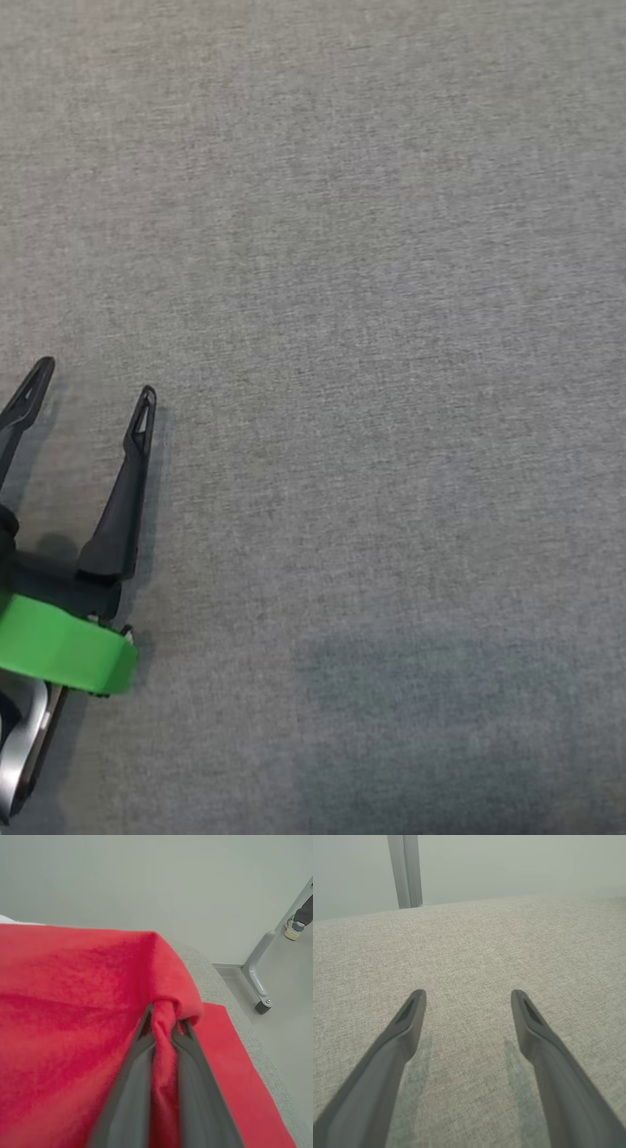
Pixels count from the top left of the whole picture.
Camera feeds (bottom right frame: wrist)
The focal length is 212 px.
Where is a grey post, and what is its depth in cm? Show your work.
Position in the image: (406, 870)
Edges: (393, 871), (419, 870)
Size in pixels = √((419 - 393)² + (871 - 870)²) = 26 px
True size ≈ 6.8 cm
Depth = focal length · true size / size in pixels = 212 · 6.8 / 26 = 55.4 cm
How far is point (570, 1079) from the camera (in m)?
0.06
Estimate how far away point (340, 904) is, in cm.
51.5
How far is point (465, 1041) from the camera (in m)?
0.12
